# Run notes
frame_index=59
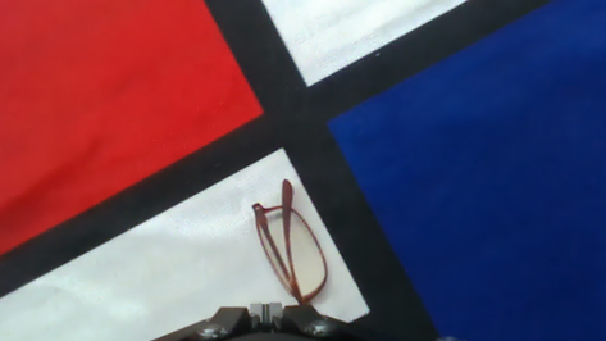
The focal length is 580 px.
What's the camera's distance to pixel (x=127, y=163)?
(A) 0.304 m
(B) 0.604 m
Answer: (A)
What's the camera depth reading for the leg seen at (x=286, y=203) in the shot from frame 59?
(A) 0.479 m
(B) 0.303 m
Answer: (B)
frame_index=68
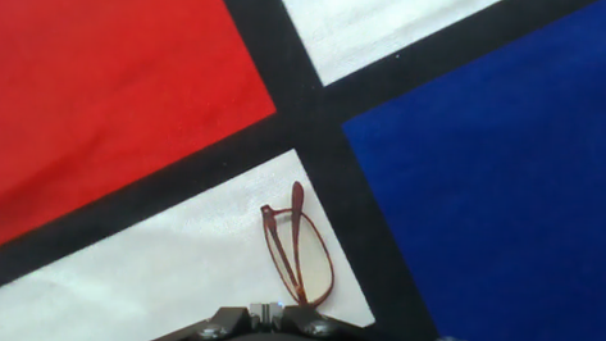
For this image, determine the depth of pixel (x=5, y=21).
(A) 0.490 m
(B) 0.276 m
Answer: (B)
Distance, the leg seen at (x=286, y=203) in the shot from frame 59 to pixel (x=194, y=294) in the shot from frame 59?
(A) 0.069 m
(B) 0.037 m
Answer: (A)
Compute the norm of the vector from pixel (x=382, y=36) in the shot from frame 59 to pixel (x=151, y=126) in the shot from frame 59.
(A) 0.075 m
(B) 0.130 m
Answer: (B)
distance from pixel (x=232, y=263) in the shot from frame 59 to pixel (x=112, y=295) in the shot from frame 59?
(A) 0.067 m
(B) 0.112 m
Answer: (A)
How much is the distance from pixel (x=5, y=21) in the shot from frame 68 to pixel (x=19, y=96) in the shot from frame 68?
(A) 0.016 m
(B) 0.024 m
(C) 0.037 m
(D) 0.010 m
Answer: (C)
